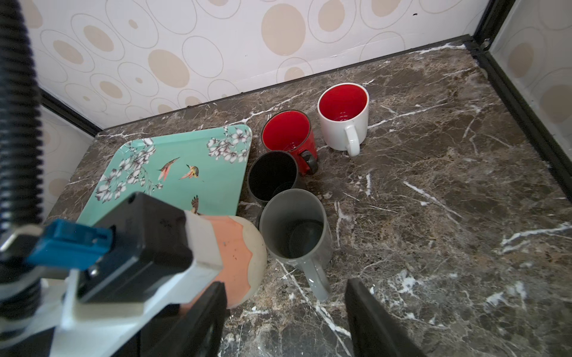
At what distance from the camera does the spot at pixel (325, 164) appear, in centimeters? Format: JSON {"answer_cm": 38}
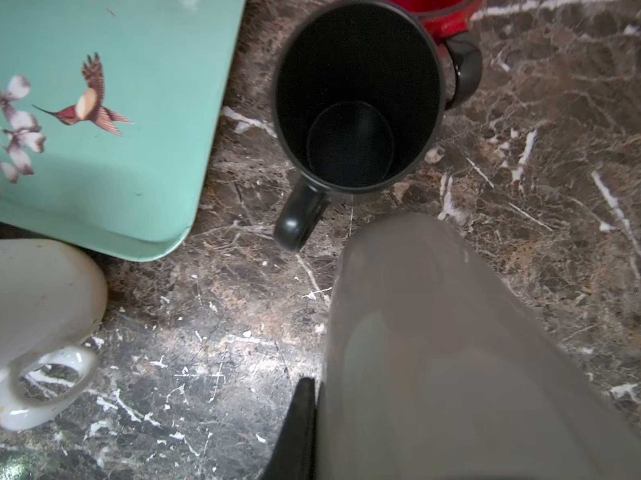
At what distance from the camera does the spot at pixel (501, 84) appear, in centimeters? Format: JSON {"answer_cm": 20}
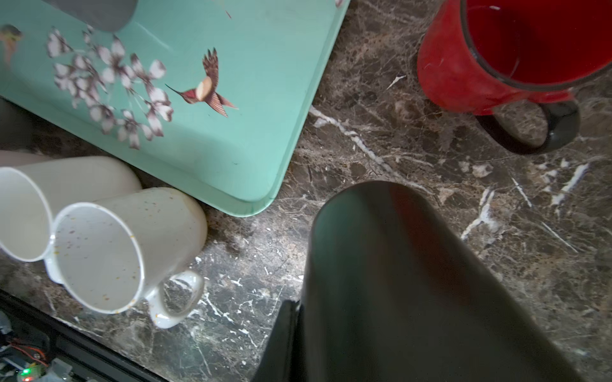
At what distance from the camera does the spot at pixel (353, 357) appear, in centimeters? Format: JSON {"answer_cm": 5}
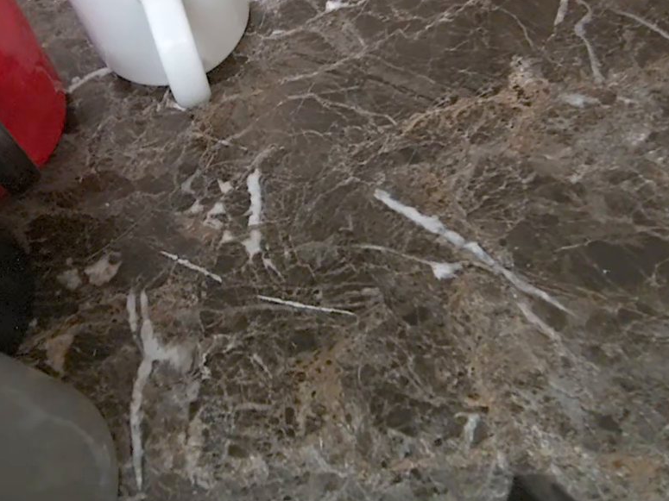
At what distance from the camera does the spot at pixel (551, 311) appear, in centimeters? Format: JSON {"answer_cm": 24}
